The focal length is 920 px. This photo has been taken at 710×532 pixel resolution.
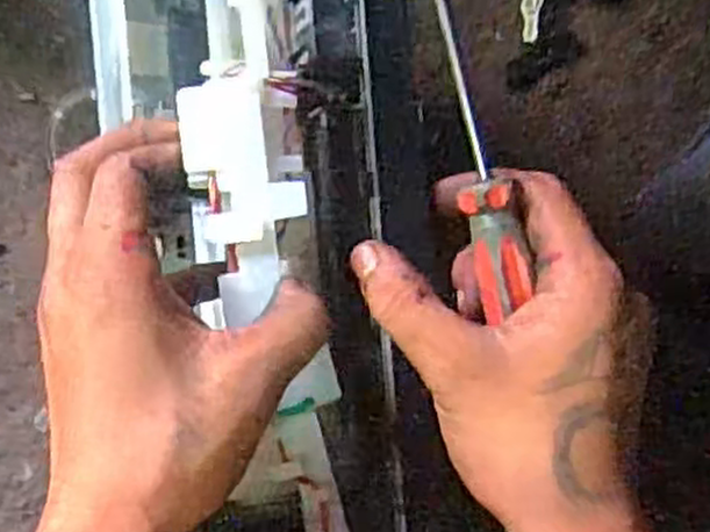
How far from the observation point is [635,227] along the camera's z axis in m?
0.727

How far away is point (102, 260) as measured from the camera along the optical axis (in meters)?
0.285

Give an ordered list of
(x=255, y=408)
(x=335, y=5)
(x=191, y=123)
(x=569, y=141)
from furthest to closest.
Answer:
1. (x=569, y=141)
2. (x=335, y=5)
3. (x=191, y=123)
4. (x=255, y=408)

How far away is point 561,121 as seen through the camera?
2.309ft

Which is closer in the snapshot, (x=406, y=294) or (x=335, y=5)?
(x=406, y=294)

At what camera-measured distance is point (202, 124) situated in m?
0.311

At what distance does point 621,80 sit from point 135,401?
21.79 inches

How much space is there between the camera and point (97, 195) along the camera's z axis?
304mm

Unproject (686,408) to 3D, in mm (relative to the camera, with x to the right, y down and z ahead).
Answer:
(259, 111, 707)

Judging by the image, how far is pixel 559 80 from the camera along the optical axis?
0.709 metres

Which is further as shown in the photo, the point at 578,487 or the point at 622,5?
the point at 622,5

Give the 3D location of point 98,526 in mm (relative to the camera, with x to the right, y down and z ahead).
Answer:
(-77, 78, 270)

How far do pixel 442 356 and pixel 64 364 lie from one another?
12.2 centimetres

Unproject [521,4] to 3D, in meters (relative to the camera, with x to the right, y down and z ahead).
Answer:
(0.123, -0.193, 0.694)

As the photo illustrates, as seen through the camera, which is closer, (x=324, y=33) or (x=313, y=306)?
(x=313, y=306)

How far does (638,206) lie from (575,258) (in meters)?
0.442

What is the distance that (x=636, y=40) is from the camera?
72.4 cm

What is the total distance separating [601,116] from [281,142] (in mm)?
429

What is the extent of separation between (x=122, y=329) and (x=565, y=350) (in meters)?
0.142

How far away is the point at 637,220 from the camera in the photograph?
0.724m

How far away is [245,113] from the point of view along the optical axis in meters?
0.313

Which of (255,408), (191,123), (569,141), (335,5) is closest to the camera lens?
(255,408)

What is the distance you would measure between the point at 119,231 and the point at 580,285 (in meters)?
0.152
